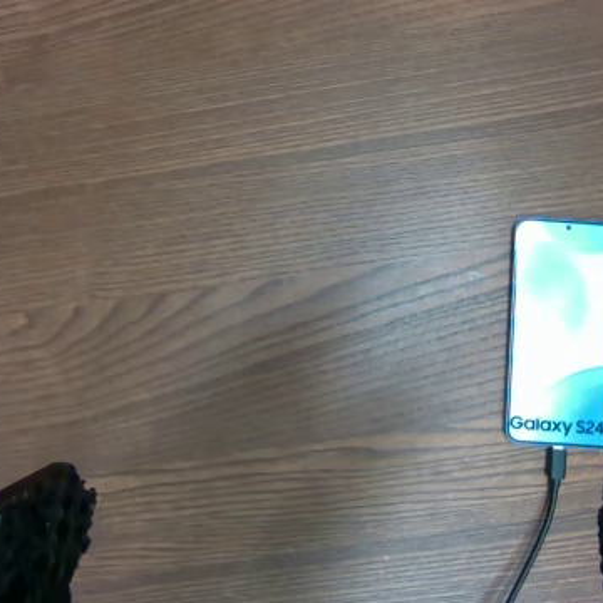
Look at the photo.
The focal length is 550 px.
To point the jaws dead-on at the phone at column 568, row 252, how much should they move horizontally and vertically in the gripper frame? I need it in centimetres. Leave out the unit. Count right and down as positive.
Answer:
(15, 7)
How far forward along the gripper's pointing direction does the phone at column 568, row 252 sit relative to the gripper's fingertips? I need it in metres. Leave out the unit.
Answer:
0.29
